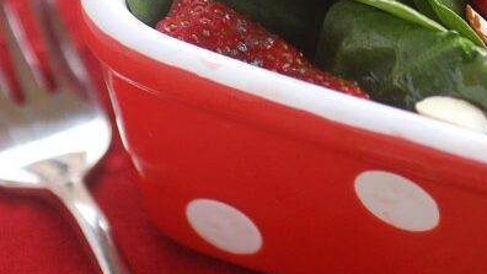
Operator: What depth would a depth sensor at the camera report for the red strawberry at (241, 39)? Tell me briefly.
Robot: About 12.5 inches.
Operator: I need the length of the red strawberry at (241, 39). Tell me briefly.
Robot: 1.4 inches.
